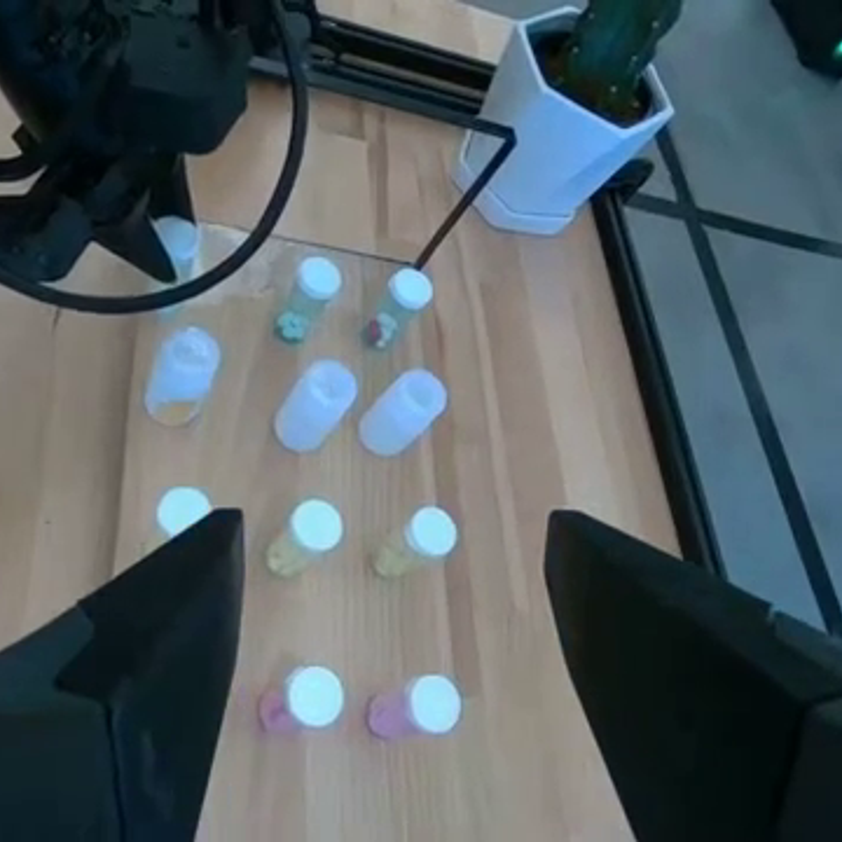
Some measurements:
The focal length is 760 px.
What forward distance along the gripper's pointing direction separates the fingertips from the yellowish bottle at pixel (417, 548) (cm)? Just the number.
25.6
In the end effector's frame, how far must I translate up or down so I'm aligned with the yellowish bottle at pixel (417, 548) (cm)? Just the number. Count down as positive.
15.0
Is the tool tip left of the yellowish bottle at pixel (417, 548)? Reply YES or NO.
YES
